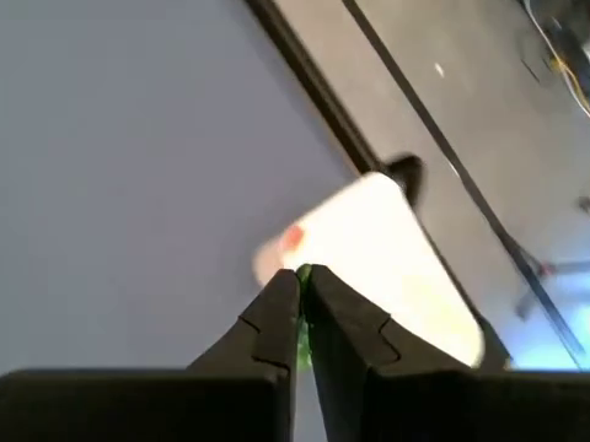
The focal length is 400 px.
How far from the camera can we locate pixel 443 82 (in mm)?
1922

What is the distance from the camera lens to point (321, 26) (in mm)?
1699

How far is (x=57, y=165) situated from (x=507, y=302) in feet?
6.43

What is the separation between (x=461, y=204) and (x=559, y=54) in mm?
1388

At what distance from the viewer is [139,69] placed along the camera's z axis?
1.181ft

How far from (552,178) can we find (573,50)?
0.93 m

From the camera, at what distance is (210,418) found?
0.03 m

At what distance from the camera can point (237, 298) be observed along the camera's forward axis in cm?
36.2

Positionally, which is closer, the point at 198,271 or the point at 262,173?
the point at 198,271

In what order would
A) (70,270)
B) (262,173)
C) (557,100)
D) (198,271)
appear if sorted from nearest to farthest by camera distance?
(70,270), (198,271), (262,173), (557,100)

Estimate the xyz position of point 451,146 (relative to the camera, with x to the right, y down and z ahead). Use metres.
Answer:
(0.711, -0.340, 1.875)

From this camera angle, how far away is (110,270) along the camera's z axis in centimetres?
31.5

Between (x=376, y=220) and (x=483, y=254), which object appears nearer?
(x=376, y=220)

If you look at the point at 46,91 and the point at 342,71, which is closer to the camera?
the point at 46,91

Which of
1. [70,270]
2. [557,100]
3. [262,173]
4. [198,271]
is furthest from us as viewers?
[557,100]

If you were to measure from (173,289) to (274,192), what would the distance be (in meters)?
0.14

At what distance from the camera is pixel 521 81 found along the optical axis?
2241 millimetres

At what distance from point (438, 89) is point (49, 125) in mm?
1881

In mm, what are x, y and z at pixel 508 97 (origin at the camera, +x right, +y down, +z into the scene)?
(1103, -642, 2147)

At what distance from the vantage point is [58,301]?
0.959ft

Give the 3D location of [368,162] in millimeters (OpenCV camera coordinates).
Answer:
(81, -66, 457)

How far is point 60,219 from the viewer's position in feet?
1.00

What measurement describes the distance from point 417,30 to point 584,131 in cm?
127.8
